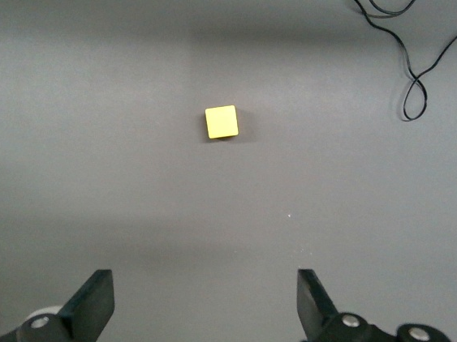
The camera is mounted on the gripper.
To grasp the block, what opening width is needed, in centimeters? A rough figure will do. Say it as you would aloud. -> five centimetres
